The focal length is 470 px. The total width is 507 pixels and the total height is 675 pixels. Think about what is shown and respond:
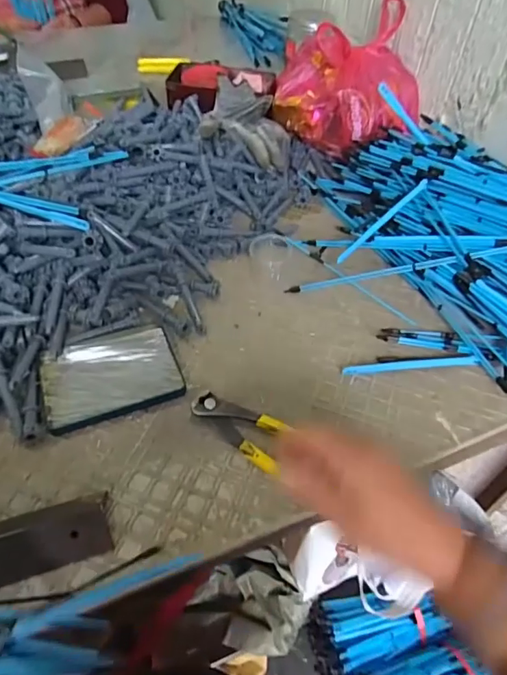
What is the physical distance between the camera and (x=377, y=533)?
11.56 inches

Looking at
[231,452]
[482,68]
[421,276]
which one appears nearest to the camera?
[231,452]

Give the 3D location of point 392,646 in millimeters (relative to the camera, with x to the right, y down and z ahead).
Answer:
(239, 530, 805)

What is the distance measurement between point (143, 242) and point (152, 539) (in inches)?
13.34

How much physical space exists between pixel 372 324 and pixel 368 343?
3.1 cm

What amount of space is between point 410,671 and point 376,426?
583 millimetres

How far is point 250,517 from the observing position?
378mm

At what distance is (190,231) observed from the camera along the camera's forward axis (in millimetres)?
585

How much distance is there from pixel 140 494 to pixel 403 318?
13.20 inches

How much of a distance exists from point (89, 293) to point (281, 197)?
0.993ft

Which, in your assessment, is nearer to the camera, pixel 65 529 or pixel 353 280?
pixel 65 529

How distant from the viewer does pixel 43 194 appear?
56.8 centimetres

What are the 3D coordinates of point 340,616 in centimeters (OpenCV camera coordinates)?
(15.0, 48.4, 81.5)

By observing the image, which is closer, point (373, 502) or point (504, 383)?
point (373, 502)

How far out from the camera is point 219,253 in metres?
0.59

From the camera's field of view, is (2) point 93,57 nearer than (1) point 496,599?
No

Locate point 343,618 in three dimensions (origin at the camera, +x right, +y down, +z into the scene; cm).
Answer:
(15.6, 48.6, 81.3)

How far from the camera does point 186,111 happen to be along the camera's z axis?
0.72m

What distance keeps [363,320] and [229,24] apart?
3.083 ft

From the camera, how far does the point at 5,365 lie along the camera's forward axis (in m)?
0.45

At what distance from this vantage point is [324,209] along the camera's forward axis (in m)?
0.67

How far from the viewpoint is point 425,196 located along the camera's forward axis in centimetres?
56.3

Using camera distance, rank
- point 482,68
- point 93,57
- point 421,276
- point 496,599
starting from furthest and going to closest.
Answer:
point 93,57 > point 482,68 > point 421,276 > point 496,599
